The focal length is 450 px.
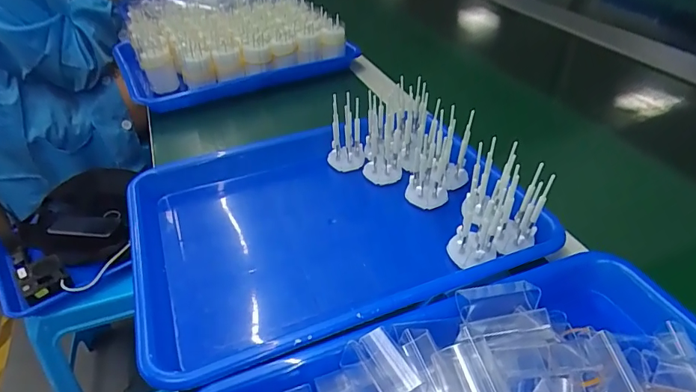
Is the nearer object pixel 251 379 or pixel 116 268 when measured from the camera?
pixel 251 379

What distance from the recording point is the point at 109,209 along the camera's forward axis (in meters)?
0.94

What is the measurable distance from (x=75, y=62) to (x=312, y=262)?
84.0cm

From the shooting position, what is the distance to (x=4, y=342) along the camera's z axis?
4.035ft

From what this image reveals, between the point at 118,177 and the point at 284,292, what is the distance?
2.729 feet

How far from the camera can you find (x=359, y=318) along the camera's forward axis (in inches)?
11.62

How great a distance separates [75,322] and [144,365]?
25.51 inches

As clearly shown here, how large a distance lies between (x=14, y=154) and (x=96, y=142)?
0.16 m

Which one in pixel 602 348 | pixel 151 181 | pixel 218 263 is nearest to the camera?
pixel 602 348

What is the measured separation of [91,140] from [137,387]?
0.63m

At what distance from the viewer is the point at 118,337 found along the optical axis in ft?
3.88

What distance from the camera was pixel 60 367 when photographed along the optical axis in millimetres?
819

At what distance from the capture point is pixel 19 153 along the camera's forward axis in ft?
3.21

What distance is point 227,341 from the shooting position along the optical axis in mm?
313

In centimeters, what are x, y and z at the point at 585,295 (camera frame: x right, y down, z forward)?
(17.9, 7.5, 33.5)

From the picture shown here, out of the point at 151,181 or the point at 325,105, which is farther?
the point at 325,105

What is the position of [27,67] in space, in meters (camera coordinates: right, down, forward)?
(-0.645, -0.258, 0.895)

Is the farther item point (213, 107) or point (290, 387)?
point (213, 107)

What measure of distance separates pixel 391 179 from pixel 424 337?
0.21 metres

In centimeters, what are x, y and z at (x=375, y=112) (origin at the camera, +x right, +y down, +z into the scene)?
(2.8, -8.5, 45.2)

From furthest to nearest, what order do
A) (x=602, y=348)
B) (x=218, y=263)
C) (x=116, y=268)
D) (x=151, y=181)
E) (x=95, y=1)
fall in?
(x=95, y=1)
(x=116, y=268)
(x=151, y=181)
(x=218, y=263)
(x=602, y=348)

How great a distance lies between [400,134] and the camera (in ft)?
1.51

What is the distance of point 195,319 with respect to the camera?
332 millimetres
